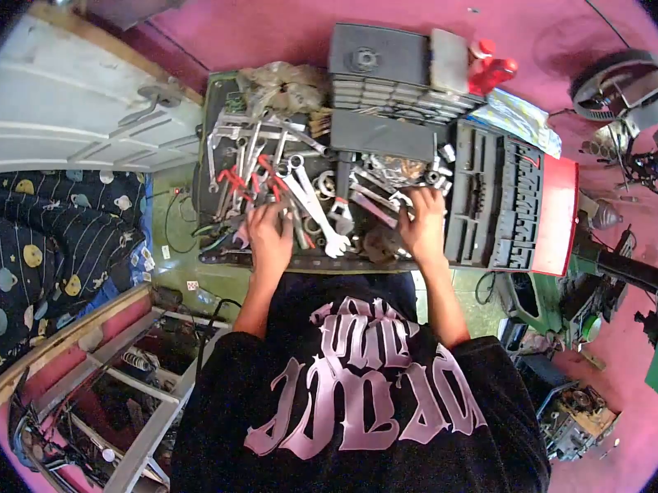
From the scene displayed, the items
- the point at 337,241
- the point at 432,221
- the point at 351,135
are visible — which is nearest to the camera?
the point at 432,221

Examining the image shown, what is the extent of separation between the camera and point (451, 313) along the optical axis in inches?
15.33

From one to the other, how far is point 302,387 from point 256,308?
0.706ft

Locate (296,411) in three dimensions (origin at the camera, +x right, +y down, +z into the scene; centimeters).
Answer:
(-3.3, 16.0, 20.7)

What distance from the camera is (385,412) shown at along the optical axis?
226 mm

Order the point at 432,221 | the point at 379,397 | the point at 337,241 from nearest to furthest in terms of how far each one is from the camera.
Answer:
the point at 379,397 < the point at 432,221 < the point at 337,241

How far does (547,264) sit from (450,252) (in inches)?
14.73

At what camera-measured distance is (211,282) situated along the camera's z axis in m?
1.443

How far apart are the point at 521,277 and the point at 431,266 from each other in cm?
120.8

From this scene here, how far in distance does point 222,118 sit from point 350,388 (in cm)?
63.1

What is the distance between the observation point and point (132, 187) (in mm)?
1160

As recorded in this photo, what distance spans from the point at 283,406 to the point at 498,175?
70.0 centimetres

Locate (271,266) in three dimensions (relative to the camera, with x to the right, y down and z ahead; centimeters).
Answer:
(-9.9, 3.4, 43.2)

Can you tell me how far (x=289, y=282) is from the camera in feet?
1.790

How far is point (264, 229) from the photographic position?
42.8 centimetres

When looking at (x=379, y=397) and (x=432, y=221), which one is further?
(x=432, y=221)

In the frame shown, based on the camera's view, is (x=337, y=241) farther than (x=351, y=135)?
Yes

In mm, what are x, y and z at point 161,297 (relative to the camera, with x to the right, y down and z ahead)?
(-1083, 326, 1355)

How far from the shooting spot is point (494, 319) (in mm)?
1389

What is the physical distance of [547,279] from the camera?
86.4 centimetres

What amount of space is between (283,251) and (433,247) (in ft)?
0.851

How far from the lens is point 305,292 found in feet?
1.730
